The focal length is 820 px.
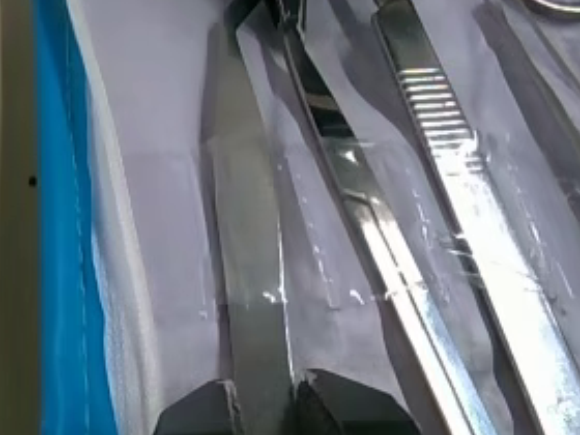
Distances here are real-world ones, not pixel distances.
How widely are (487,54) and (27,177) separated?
0.284ft

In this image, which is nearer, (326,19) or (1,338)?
(1,338)

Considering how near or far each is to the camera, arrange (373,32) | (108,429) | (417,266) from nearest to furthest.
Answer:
(108,429) → (417,266) → (373,32)

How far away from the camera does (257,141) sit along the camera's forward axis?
0.136m

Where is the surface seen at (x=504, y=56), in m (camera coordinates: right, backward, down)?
(0.039, -0.159, -0.029)

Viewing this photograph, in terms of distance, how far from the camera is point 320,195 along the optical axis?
0.431 ft

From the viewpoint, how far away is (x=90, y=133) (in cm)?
13.0

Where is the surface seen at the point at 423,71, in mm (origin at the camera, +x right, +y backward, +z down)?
(23, -153, -26)

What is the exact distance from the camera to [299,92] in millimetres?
146

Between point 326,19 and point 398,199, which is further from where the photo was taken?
point 326,19

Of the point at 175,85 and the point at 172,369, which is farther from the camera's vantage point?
the point at 175,85

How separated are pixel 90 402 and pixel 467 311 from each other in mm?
57

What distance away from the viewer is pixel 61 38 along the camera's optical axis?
143 millimetres

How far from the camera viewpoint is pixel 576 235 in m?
0.138

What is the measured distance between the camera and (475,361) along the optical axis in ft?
0.393

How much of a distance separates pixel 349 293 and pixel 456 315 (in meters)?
0.016

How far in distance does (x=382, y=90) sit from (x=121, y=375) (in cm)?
7.1

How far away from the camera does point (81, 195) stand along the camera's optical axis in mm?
125

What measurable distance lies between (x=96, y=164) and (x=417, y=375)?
58 mm

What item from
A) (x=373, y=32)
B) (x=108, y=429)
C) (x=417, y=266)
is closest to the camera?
(x=108, y=429)

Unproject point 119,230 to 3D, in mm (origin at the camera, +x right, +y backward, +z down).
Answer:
(-25, -119, 2)

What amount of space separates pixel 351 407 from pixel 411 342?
37mm

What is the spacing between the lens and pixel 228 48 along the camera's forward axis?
149mm
